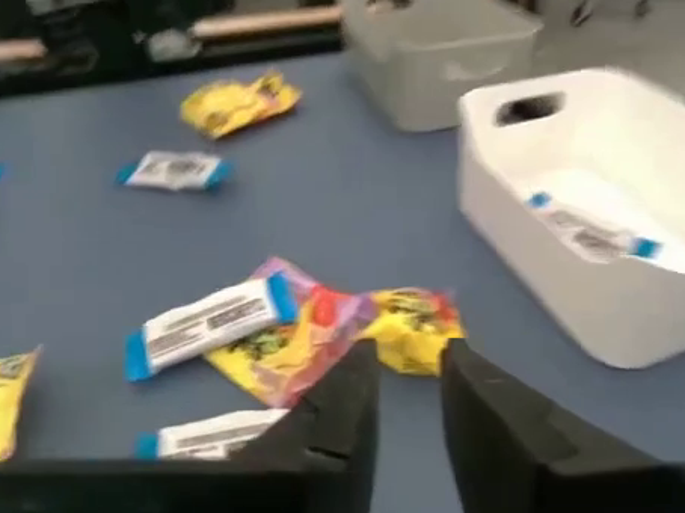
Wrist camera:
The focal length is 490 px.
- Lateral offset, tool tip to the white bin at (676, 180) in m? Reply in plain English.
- Seen from the wrist camera, the white bin at (676, 180) is offset from the fingertips by 0.20 m right.
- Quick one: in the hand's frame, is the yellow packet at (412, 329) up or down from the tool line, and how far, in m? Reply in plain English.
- For the arm to point straight at the yellow packet at (412, 329), its up/down shift in the gripper frame is 0.05 m down.
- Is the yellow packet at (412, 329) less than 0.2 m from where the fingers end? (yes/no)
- yes
